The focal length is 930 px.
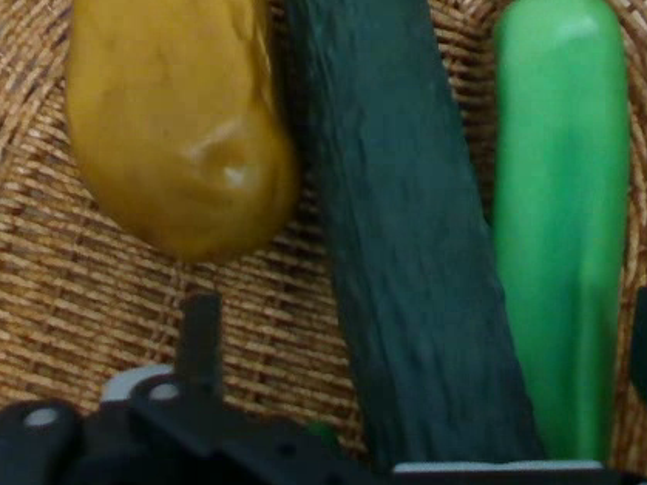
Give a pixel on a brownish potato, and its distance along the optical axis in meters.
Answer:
[181,88], 0.234 meters

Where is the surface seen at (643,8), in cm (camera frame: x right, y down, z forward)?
(8.6, -6.4, 25.8)

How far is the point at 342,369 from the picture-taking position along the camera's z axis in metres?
0.27

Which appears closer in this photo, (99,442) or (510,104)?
(99,442)

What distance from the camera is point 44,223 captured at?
277 millimetres

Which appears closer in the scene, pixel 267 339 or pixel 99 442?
pixel 99 442

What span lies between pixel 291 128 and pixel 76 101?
0.185 feet

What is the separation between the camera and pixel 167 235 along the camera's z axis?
0.798 feet

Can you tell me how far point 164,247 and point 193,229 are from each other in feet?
0.05

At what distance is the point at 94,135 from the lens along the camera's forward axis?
0.24m

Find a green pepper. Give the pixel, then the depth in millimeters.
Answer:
(564, 198), 227 millimeters

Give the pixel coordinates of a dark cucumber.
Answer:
(403,198)

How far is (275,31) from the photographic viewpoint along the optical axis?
10.22 inches

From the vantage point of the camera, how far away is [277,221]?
0.804ft

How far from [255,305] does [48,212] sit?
6.9 centimetres

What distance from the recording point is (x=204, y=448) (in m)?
0.12

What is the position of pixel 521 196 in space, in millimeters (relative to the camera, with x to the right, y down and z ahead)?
(48, -11, 231)

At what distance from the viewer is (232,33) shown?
0.783 feet

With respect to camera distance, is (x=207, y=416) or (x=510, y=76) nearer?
(x=207, y=416)
